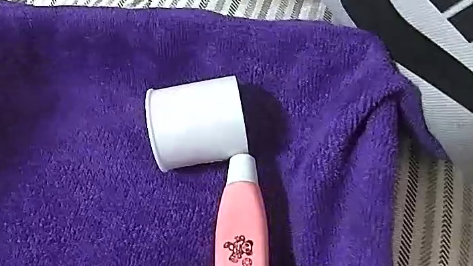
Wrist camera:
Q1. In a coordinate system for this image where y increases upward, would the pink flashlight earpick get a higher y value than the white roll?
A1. no

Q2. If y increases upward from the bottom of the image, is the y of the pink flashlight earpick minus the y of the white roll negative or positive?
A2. negative

